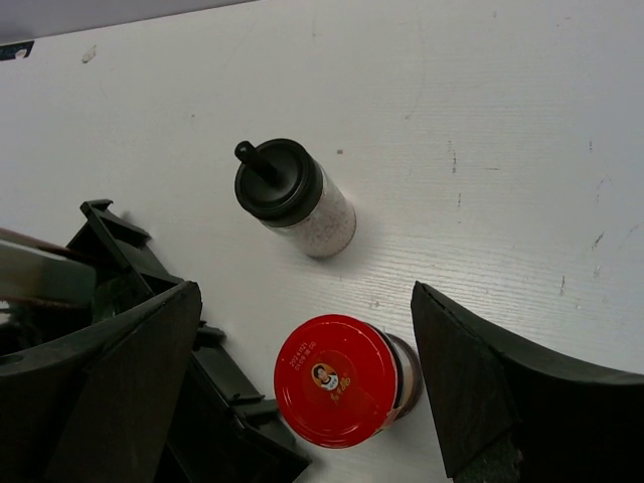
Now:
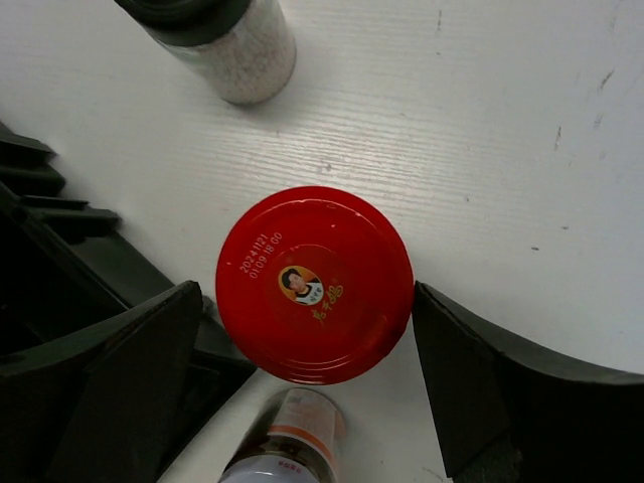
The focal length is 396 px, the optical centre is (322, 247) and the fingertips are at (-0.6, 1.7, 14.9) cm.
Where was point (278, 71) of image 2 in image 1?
[341, 236]
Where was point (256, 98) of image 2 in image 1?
[326, 253]
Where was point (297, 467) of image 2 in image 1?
out of view
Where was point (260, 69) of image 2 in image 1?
[328, 236]
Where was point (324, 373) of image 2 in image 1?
[342, 437]
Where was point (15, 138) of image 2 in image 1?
[168, 276]
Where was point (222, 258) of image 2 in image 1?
[279, 356]
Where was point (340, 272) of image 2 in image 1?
[349, 369]
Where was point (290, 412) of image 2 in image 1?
out of view
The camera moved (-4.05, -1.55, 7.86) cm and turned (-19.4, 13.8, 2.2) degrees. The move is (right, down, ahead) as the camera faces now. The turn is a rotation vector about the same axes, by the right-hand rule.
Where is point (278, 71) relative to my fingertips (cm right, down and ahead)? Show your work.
Match in image 1: (341, 236)
Lens distortion: small
Corrected for the turn = (341, 236) rotated by (19.4, -13.8, -2.2) degrees = (238, 94)
Parallax in x = 238 − 278 = -40 px
Pixels from centre = 238 − 322 = -84 px
Depth = (focal length × move right − pixels from centre × move ahead) / parallax = (396 × (-4.05) − (-84) × 7.86) / (-40) = (-1603.8 − (-660.24)) / (-40) = -943.56 / (-40) = 23.6 cm
Right of the camera = (x − centre x) × depth / focal length = (278 − 322) × 23.6 / 396 = -2.6 cm
Down from the camera = (y − centre y) × depth / focal length = (71 − 247) × 23.6 / 396 = -10.5 cm
Offset = (right, down, depth) − fingertips = (-2.6, -10.5, 23.6) − (-0.6, 1.7, 14.9) = (-2.0, -12.2, 8.7) cm
Between the fingers? no
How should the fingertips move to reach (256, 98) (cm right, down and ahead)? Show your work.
Match in image 1: (326, 253)
Lens distortion: small
Corrected for the turn = (326, 253) rotated by (19.4, -13.8, -2.2) degrees = (223, 114)
Parallax in x = 223 − 256 = -33 px
Pixels from centre = 223 − 322 = -99 px
Depth = (focal length × move right − pixels from centre × move ahead) / parallax = (396 × (-4.05) − (-99) × 7.86) / (-33) = (-1603.8 − (-778.14)) / (-33) = -825.66 / (-33) = 25.0 cm
Right of the camera = (x − centre x) × depth / focal length = (256 − 322) × 25.0 / 396 = -4.2 cm
Down from the camera = (y − centre y) × depth / focal length = (98 − 247) × 25.0 / 396 = -9.4 cm
Offset = (right, down, depth) − fingertips = (-4.2, -9.4, 25.0) − (-0.6, 1.7, 14.9) = (-3.6, -11.1, 10.1) cm
Between the fingers? no
